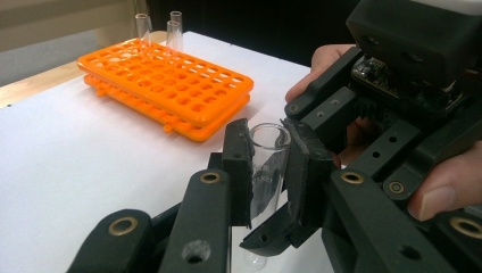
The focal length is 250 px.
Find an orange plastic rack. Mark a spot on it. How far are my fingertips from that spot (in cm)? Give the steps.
Where the fingertips would meet: pixel (262, 140), depth ≈ 11.2 cm
Orange plastic rack: pixel (184, 91), depth ≈ 31.9 cm
Forward = object depth - fingertip depth = 31.9 - 11.2 = 20.7 cm
Right of the fingertips ≈ -8.2 cm
Down from the fingertips ≈ -6.0 cm
Distance = √(forward² + right² + down²) = √(20.7² + (-8.2)² + (-6.0)²) = 23.1 cm
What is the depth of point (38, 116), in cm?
33.4
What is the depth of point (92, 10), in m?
1.434
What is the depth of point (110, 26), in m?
1.558
